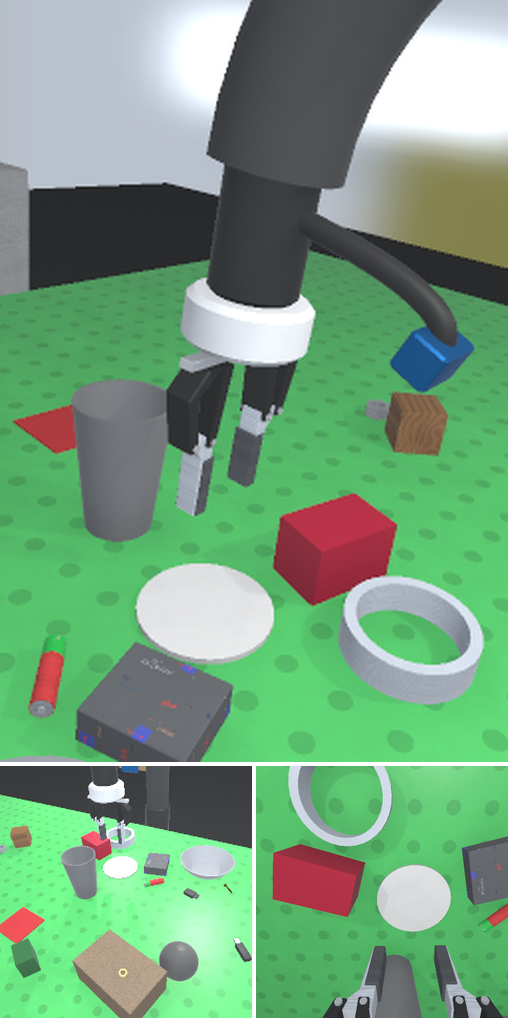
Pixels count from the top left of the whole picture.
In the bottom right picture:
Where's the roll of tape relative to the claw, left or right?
Left.
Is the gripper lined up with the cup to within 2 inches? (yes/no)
No.
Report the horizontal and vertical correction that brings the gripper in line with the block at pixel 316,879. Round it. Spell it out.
Left: four inches, up: two inches.
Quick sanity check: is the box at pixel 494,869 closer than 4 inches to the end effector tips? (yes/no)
No.
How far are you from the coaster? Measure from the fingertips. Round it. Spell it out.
Three inches.
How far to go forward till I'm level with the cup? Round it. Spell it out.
One inch.
